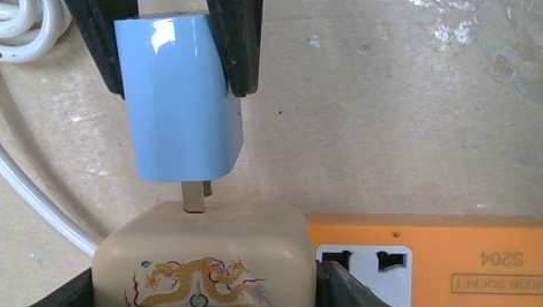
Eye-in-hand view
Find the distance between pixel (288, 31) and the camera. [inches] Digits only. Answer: 8.2
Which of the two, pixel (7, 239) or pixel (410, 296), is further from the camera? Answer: pixel (7, 239)
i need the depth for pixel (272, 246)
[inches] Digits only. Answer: 4.6
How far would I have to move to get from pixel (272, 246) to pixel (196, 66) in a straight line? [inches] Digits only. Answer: 1.8
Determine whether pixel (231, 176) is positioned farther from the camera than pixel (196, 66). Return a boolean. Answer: true
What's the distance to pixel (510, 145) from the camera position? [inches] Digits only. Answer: 8.1
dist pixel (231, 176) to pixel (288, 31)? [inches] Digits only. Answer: 2.5
